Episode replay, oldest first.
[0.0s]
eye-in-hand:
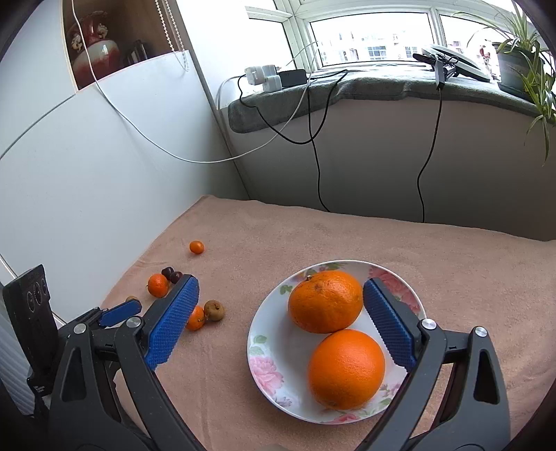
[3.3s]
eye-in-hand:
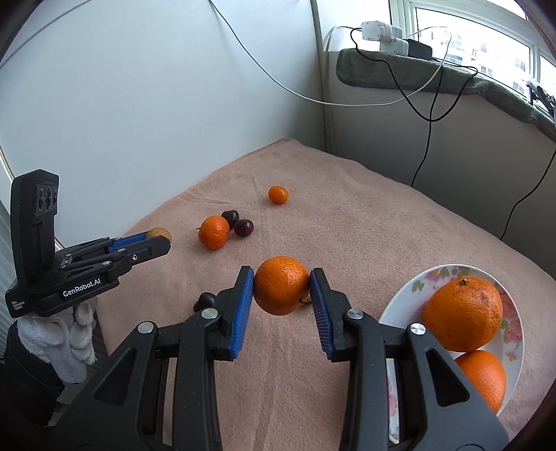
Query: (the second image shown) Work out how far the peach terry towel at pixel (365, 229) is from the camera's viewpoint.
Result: approximately 9.6in
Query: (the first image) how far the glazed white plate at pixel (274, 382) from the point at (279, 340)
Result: approximately 2.0in
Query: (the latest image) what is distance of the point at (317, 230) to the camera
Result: approximately 10.1in
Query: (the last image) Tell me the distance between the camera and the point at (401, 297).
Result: approximately 6.0in
